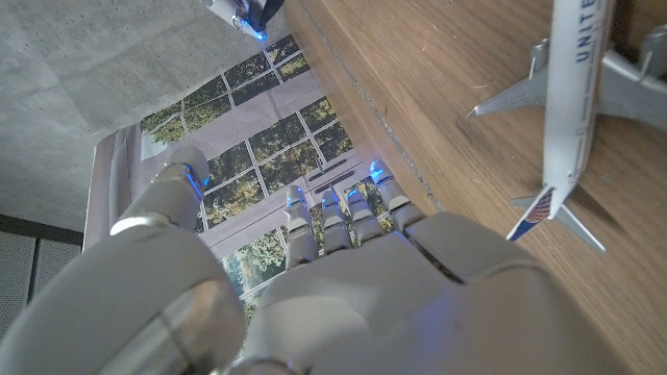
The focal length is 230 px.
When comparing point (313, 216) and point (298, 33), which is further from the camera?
point (298, 33)

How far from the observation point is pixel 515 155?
17.5 centimetres

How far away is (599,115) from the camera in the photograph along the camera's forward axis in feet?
0.39

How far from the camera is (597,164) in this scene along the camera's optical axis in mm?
128

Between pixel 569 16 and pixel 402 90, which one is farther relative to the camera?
pixel 402 90

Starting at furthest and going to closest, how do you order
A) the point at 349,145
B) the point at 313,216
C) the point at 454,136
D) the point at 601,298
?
the point at 349,145 → the point at 313,216 → the point at 454,136 → the point at 601,298

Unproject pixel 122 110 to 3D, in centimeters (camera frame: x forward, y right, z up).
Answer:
(93.9, -82.8, 30.4)

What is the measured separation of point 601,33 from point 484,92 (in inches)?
3.27

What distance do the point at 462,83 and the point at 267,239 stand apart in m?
0.55

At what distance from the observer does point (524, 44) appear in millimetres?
137

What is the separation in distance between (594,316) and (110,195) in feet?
3.60

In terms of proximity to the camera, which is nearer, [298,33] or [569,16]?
[569,16]

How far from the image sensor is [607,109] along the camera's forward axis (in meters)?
0.11

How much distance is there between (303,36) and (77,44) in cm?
72.6

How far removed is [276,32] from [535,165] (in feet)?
3.41

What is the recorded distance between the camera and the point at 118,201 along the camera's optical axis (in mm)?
768

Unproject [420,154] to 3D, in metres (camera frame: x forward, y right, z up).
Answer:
(0.317, 0.125, 0.048)

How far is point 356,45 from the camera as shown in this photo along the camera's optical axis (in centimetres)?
36.9

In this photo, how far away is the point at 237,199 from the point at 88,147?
0.83m

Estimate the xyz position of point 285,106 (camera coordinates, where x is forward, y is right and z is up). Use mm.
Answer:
(816, -151, 277)

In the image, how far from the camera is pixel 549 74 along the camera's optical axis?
112 millimetres

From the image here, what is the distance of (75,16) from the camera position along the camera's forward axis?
701mm

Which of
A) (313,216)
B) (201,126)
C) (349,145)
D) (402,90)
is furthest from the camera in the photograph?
(201,126)
